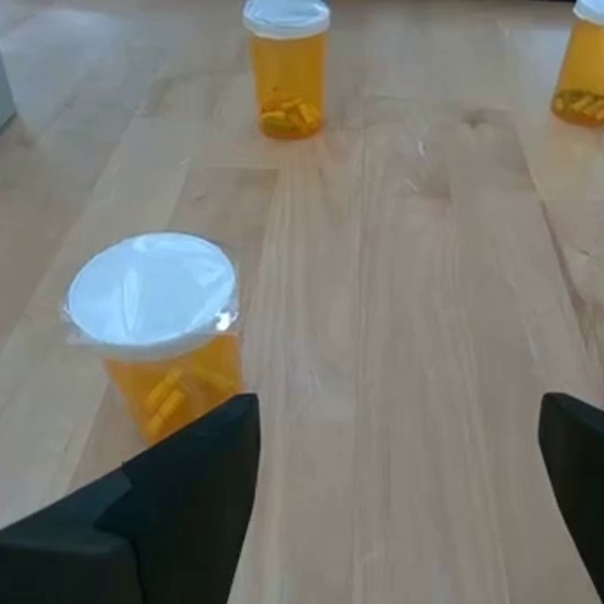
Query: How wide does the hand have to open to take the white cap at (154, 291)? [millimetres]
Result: about 44 millimetres
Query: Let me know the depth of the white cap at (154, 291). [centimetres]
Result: about 15.6 centimetres
